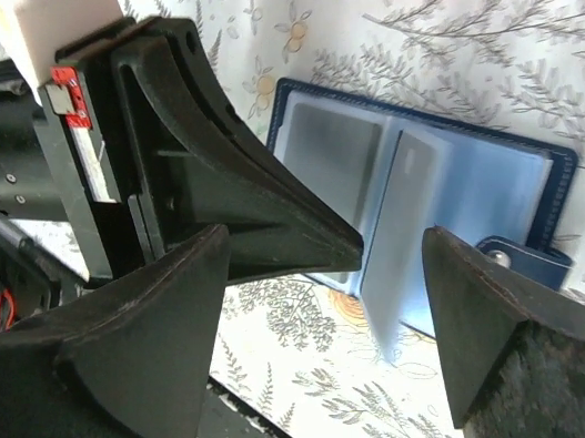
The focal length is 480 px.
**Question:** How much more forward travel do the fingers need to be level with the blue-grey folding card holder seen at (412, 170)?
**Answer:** 7 centimetres

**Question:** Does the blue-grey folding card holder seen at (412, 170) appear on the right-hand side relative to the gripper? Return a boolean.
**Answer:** true

